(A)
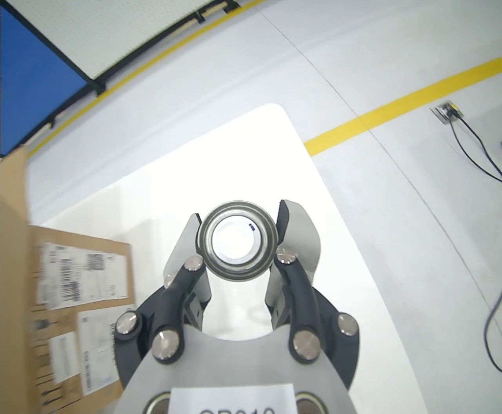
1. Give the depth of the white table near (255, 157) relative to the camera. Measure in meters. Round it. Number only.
0.33
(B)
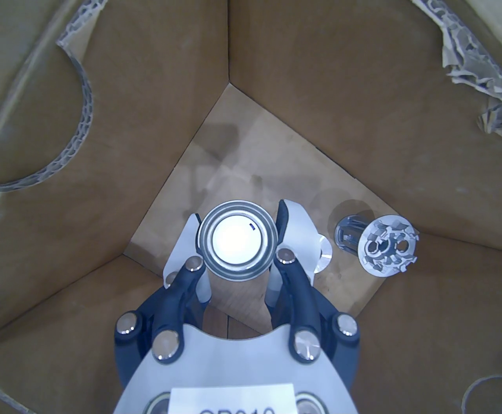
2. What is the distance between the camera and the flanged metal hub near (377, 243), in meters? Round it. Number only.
0.17
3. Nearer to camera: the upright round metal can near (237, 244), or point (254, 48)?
upright round metal can near (237, 244)
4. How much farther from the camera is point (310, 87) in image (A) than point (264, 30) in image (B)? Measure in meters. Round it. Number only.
1.01
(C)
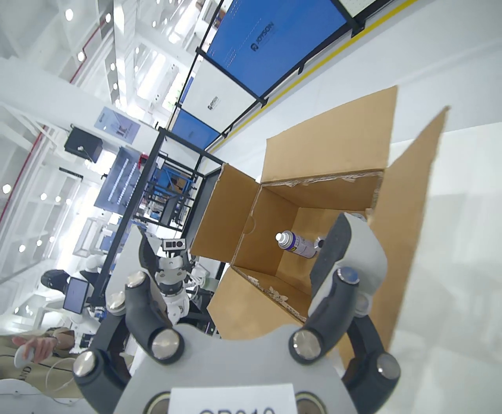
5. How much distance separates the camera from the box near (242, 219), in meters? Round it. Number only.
0.50
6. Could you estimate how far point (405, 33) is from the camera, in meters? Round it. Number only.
1.19
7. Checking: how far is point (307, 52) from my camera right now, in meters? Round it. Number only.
2.10
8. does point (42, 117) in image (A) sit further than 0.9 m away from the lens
Yes.
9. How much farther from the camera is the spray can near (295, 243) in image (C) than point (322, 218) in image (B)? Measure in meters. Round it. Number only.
0.21
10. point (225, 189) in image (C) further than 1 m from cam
No.
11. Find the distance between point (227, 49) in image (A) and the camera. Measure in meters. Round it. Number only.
1.45
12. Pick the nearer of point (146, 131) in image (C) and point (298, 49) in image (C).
point (298, 49) in image (C)
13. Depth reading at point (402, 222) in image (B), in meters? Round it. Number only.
0.16
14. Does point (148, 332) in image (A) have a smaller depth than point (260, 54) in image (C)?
Yes.
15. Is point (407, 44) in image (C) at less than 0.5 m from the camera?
No.
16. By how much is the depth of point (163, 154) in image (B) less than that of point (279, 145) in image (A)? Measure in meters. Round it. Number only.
0.16
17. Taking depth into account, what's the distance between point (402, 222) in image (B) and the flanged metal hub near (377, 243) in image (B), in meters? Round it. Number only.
0.03
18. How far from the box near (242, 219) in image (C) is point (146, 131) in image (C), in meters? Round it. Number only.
3.79
